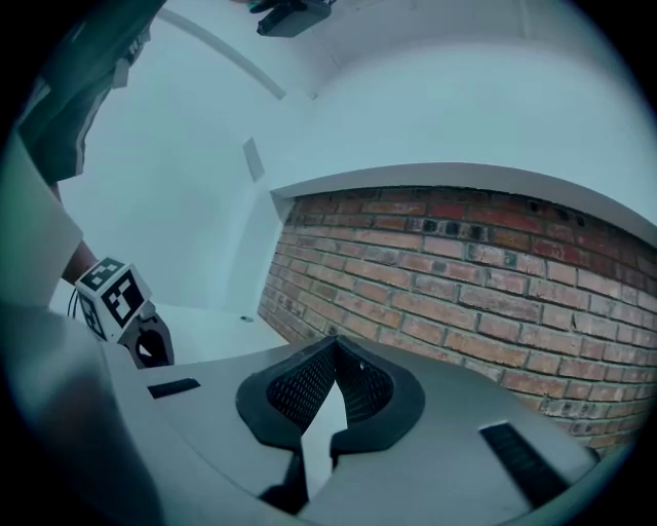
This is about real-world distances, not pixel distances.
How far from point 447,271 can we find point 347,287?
302 millimetres

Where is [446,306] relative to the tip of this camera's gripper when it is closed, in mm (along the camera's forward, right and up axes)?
(225, 295, -58)

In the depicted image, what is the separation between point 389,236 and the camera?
0.469 metres

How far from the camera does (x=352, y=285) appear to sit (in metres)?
0.505

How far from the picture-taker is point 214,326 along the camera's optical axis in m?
0.510

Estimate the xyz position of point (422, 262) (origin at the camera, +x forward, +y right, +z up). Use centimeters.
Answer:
(39.3, 25.1, 0.0)

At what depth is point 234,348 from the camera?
43.5cm

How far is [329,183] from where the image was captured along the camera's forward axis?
21.73 inches

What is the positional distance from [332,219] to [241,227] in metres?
0.479

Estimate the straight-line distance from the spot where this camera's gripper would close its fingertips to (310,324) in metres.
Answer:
0.500

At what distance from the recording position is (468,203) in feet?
1.117

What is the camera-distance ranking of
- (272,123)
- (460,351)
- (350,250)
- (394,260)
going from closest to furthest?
(460,351) < (394,260) < (350,250) < (272,123)

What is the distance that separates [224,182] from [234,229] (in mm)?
268

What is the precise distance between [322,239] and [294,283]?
0.229 metres

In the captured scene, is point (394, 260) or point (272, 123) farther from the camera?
point (272, 123)

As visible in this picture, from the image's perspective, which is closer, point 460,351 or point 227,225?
point 460,351

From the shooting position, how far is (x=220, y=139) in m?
0.609

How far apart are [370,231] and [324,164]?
304mm

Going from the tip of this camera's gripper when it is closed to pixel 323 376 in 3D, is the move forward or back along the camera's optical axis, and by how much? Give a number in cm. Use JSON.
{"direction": "back", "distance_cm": 1.9}

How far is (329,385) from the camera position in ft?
0.301

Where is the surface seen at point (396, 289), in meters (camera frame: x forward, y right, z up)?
(0.419, 0.185, -0.076)

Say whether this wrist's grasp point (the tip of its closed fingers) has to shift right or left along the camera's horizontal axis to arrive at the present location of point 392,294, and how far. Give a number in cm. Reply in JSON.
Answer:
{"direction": "right", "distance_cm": 18.1}

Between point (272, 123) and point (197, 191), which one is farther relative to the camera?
point (272, 123)

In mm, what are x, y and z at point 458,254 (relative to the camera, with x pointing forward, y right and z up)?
(340, 331, 22)

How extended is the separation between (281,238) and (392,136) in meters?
0.686

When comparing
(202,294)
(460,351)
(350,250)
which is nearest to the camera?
(460,351)

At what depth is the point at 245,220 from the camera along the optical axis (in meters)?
0.722
